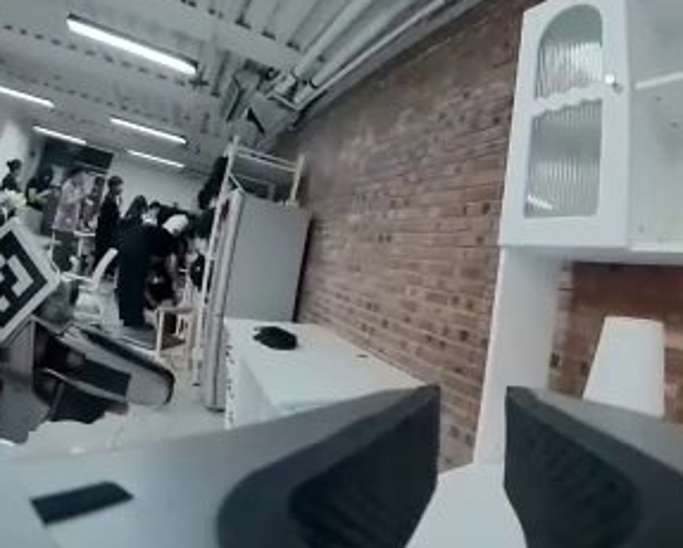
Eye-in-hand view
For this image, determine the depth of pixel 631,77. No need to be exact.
0.5m or so.
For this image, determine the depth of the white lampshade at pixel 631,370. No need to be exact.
0.5m or so.
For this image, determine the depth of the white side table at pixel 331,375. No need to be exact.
1.5m or so.
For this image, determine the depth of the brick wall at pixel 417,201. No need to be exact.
1.7m or so.
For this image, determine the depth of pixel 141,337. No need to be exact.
2.8m or so.
